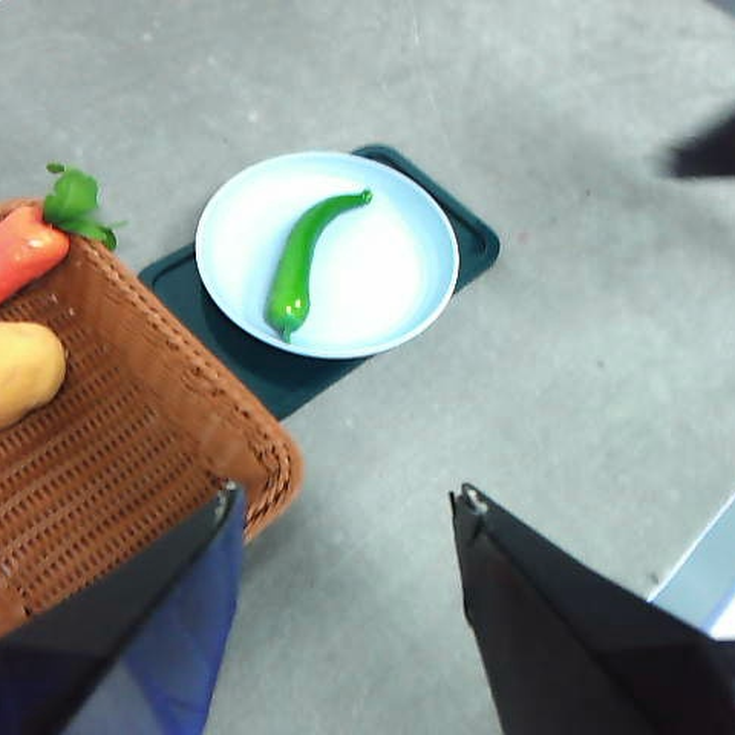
The gripper needs to line up with the basket at <51, 461>; what side-to-side move does that take (m)? Left 0.188m.
How far must you still advance to be level with the basket at <51, 461> (m)? 0.274m.
